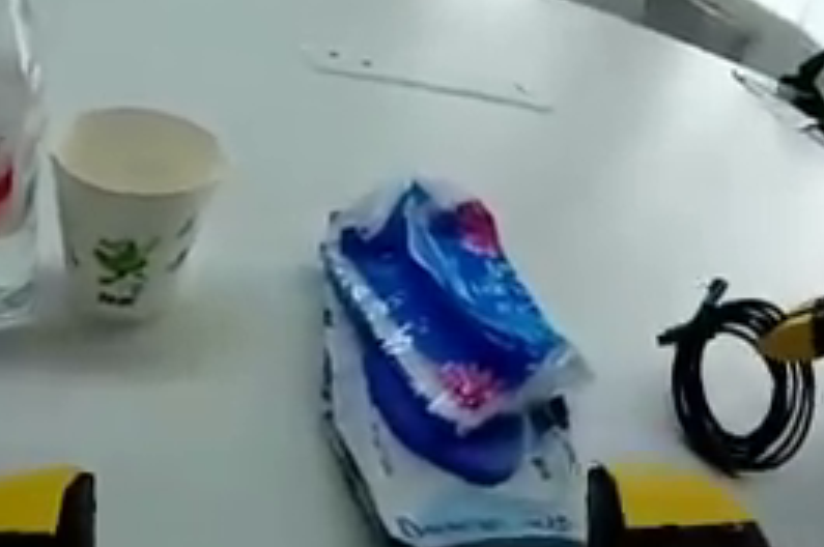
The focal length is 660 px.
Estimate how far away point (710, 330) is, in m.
0.355
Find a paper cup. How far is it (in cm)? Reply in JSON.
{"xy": [113, 243], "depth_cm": 25.2}
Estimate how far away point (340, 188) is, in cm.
44.0
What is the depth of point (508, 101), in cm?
68.1
